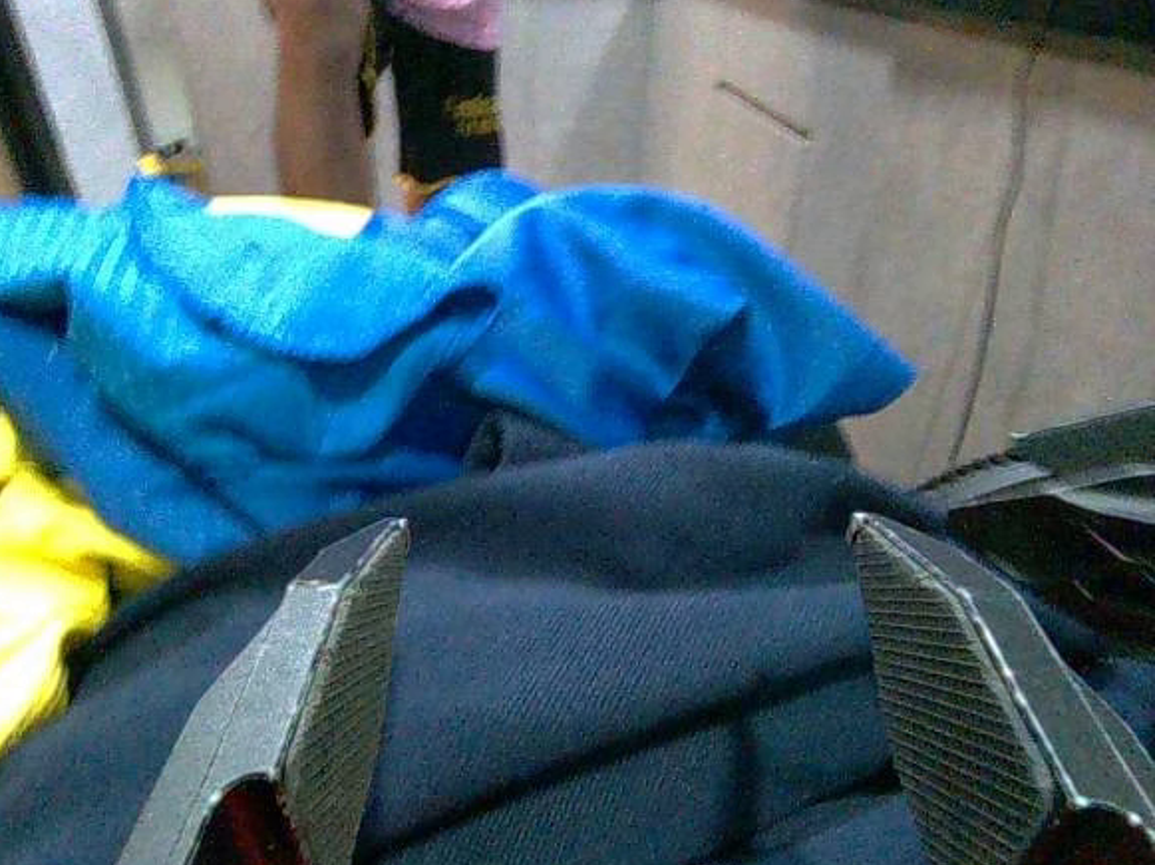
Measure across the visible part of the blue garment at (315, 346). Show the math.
Actual size ≈ 25.1 cm
Opposite edges: (2, 396), (799, 270)
Size in pixels = √((799 - 2)² + (396 - 270)²) = 807 px
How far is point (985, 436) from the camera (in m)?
0.846
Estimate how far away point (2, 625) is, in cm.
18.0
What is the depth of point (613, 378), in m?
0.228
